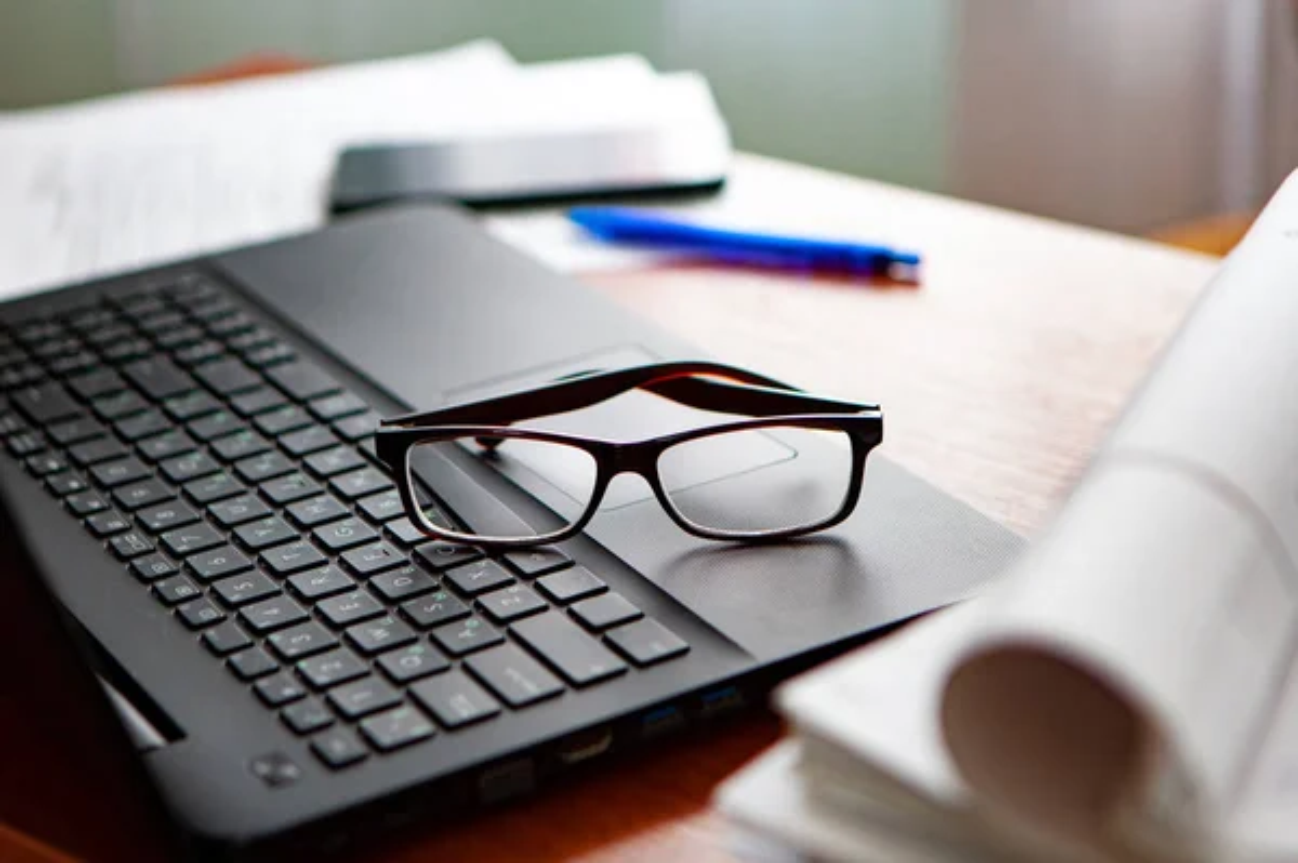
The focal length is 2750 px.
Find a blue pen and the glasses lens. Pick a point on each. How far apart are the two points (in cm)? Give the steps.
Blue pen: pixel (738, 243), depth ≈ 102.2 cm
Glasses lens: pixel (760, 487), depth ≈ 76.2 cm
Offset across the image ≈ 8.6 cm
Depth offset = 102.2 - 76.2 = 26.0 cm
Straight-line distance = √(offset across the image² + depth offset²) = √(8.6² + 26.0²) = 27.4 cm
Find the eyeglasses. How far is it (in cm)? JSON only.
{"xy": [654, 459], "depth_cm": 74.0}
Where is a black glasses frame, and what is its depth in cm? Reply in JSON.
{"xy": [634, 453], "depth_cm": 74.0}
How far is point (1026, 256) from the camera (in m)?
0.999
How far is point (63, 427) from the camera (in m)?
0.852
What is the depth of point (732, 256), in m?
1.027
